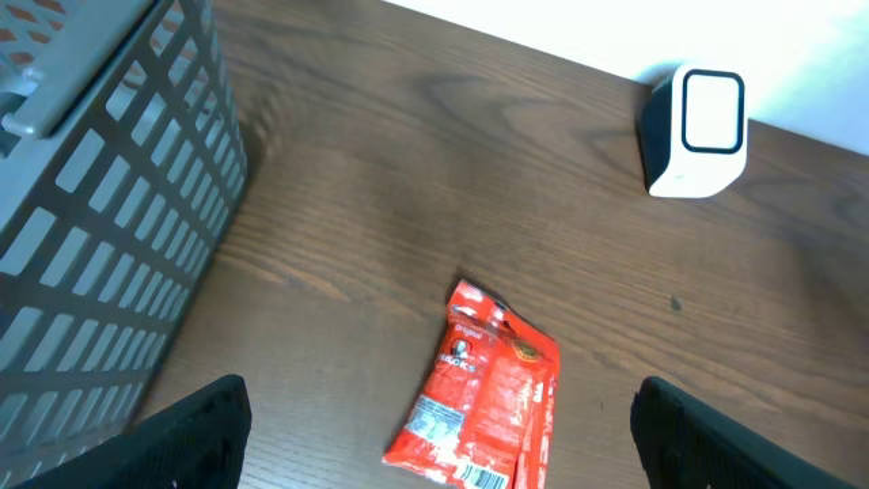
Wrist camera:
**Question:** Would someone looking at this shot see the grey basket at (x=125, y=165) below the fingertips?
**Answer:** No.

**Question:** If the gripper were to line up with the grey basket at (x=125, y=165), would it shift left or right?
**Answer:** Left.

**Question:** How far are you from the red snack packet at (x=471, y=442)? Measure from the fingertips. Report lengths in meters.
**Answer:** 0.297 meters.

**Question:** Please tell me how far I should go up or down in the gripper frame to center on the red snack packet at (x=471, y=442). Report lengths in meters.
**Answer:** Down: 0.232 meters.

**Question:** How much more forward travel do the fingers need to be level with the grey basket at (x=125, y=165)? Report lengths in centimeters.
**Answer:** 13.2 centimeters.

